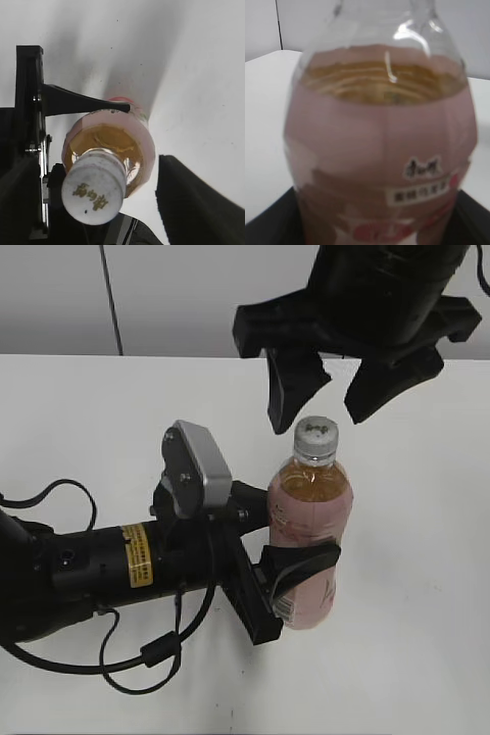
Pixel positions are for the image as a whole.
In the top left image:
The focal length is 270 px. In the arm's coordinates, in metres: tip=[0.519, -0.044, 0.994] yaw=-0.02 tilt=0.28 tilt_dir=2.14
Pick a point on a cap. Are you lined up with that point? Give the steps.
Cap: at (93, 186)
Where the gripper would land: (98, 176)
Error right in the image ≈ -0.001 m
Error up in the image ≈ -0.002 m
Image right, in the arm's axes = (cos(yaw), sin(yaw)) = (cos(-0.02), sin(-0.02)) = (1.000, -0.020)
Image up, in the arm's axes = (-sin(yaw), cos(yaw)) = (0.020, 1.000)
Move = error right * image right + error up * image up = -0.001 * (1.000, -0.020) + (-0.002) * (0.020, 1.000) = (-0.001, -0.002) m
Target = tip + move = (0.519, -0.044) + (-0.001, -0.002) = (0.518, -0.046) m
Length of the move = sqrt((-0.001)^2 + (-0.002)^2) = 0.002 m
Lined up (within 0.02 m)? 0.002 < 0.02, so yes
